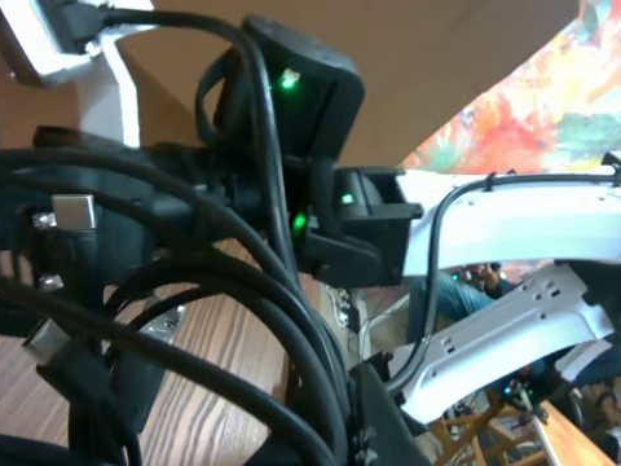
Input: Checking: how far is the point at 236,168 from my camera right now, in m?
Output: 0.228
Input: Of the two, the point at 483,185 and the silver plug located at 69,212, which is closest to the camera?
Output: silver plug located at 69,212
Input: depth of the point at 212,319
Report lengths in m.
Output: 0.521
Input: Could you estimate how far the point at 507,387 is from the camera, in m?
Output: 1.506
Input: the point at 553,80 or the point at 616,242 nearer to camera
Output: point at 616,242
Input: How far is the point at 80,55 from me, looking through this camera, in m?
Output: 0.175
